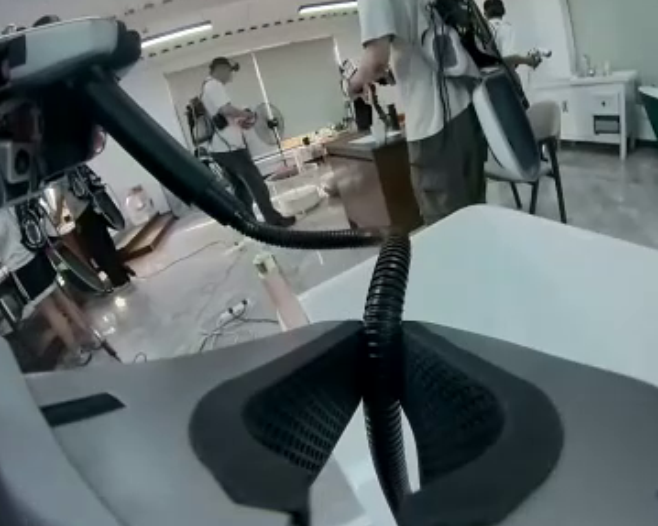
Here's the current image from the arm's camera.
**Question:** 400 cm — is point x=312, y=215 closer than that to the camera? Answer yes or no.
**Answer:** yes

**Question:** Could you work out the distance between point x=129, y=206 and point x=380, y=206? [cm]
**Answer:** approximately 468 cm

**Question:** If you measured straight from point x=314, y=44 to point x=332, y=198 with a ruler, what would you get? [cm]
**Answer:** approximately 337 cm

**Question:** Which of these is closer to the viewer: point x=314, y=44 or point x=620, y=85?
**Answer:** point x=620, y=85

